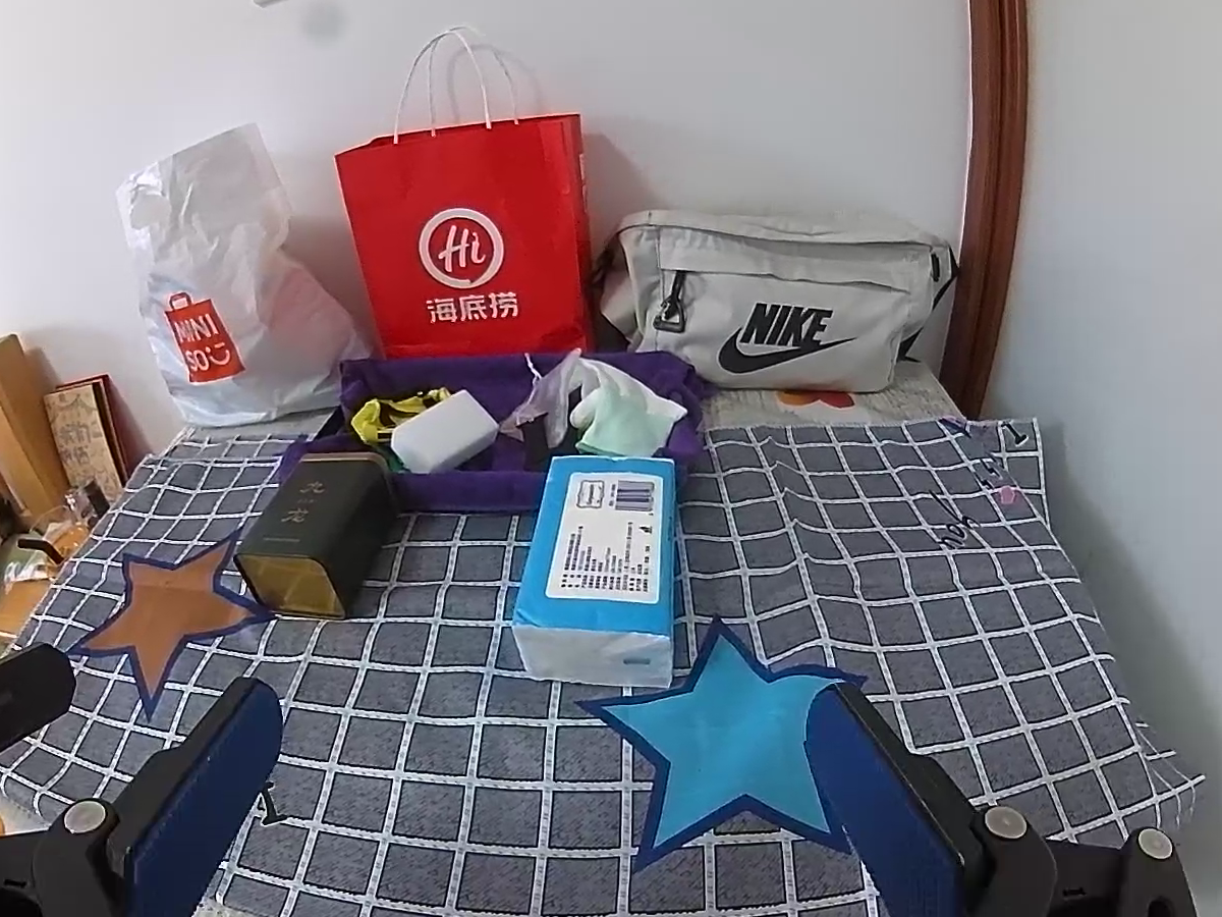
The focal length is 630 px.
Prompt: What's the blue tissue pack's width? Measure in inches.
Response: 3.5 inches.

Prompt: depth of the blue tissue pack
Measure in inches.
Response: 13.4 inches.

Prompt: Guess how far the red paper bag near (467, 218) is from the lens. Measure in inches.
Response: 22.0 inches.

